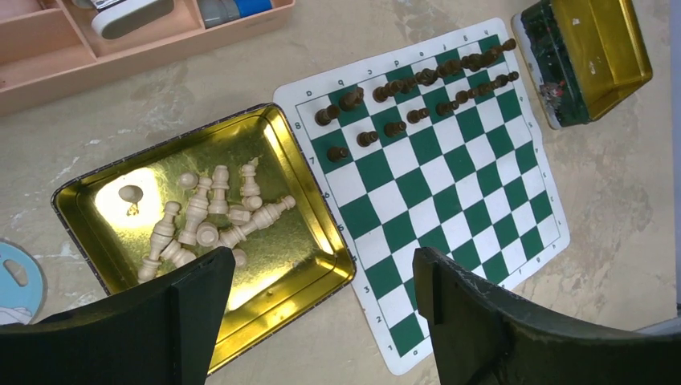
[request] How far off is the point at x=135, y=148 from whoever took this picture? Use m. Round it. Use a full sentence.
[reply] Measured from the camera, the point at x=135, y=148 is 0.28 meters away.
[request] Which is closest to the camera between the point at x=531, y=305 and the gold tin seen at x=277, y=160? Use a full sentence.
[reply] Out of the point at x=531, y=305 and the gold tin seen at x=277, y=160, closest to the camera is the point at x=531, y=305.
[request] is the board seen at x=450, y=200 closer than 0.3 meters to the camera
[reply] nope
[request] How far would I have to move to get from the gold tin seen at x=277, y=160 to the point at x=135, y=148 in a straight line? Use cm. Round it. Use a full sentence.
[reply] The estimated distance from the point at x=135, y=148 to the gold tin seen at x=277, y=160 is 12 centimeters.
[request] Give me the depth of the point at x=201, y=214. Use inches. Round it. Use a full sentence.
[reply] The distance from the camera to the point at x=201, y=214 is 11 inches.
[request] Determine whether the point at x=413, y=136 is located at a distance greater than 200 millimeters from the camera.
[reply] yep
